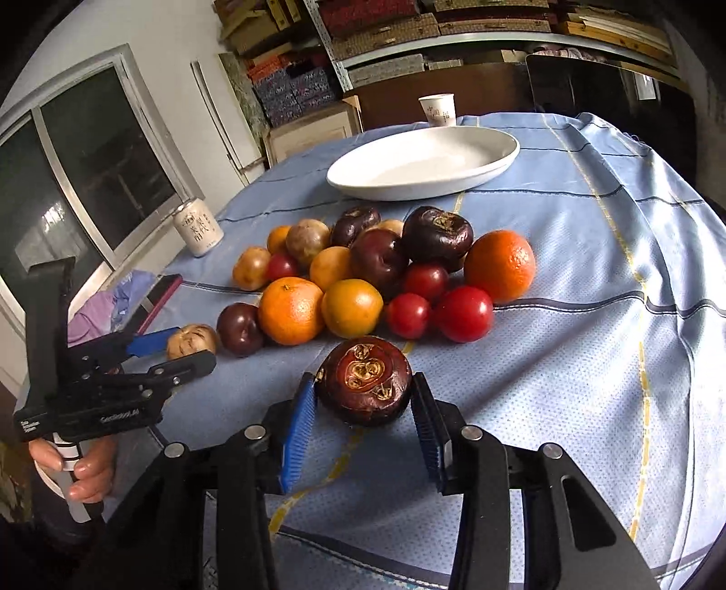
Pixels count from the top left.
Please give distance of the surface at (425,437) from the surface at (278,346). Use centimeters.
about 13.5 centimetres
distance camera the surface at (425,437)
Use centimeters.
about 8.5 centimetres
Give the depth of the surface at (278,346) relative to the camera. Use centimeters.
about 19.1 centimetres
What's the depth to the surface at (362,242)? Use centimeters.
about 17.4 centimetres
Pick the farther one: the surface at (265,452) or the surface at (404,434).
the surface at (404,434)
